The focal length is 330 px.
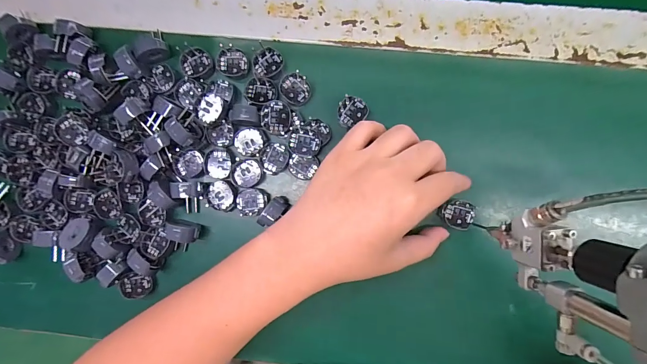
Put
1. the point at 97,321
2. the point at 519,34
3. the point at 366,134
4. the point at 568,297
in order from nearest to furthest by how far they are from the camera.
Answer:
the point at 568,297 < the point at 366,134 < the point at 519,34 < the point at 97,321

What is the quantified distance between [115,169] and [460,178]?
0.29m

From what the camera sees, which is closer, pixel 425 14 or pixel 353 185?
pixel 353 185

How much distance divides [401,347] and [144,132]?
320mm

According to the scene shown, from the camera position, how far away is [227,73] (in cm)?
29.5

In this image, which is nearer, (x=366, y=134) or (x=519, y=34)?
(x=366, y=134)

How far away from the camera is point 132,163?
0.916 feet

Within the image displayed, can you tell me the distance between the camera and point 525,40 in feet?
0.94

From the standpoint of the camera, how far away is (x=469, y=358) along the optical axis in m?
0.32

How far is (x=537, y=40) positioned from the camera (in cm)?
28.6

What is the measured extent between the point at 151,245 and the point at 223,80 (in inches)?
6.43

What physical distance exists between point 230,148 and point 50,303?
23.4 cm

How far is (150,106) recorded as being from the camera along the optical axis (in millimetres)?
287

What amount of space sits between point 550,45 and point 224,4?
29.5 cm

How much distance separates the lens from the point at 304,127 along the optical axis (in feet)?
0.94

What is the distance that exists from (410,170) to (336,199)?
0.06 m

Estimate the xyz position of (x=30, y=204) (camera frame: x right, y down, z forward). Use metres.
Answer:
(-0.275, 0.021, 0.307)

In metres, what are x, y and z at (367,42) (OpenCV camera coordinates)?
(0.040, -0.126, 0.296)

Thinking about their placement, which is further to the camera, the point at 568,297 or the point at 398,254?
the point at 398,254

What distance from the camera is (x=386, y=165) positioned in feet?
0.76

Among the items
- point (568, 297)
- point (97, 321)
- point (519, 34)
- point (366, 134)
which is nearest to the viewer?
point (568, 297)

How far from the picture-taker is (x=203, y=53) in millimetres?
296

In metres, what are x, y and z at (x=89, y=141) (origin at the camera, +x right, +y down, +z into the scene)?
(-0.207, -0.036, 0.290)
